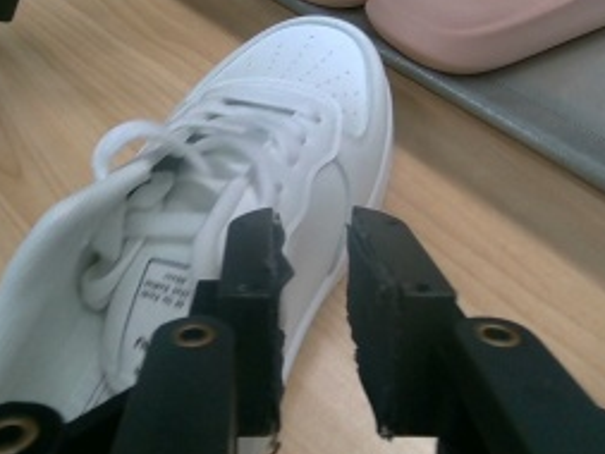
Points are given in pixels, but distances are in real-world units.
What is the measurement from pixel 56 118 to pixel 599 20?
1.028 feet

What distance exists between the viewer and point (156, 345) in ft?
0.22

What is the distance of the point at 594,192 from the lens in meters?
0.25

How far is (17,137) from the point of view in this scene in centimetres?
28.2

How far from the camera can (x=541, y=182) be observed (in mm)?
258

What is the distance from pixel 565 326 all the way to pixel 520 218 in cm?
5.3

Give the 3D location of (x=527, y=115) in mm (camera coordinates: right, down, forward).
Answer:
(116, -58, 277)

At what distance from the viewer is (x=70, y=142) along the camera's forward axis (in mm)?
279

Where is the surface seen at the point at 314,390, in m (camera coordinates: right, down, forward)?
(0.004, 0.063, 0.202)

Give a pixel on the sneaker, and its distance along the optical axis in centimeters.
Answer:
(242, 187), 16.0 centimeters

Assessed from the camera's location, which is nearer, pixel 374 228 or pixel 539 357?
pixel 539 357

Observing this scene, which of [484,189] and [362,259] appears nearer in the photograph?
[362,259]

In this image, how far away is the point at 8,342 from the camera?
123 mm

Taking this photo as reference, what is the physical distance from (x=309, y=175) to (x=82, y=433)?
0.12 m

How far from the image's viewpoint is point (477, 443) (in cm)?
6.7

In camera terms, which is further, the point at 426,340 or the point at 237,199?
the point at 237,199

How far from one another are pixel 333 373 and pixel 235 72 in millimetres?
127

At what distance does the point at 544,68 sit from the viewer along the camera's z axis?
300 mm
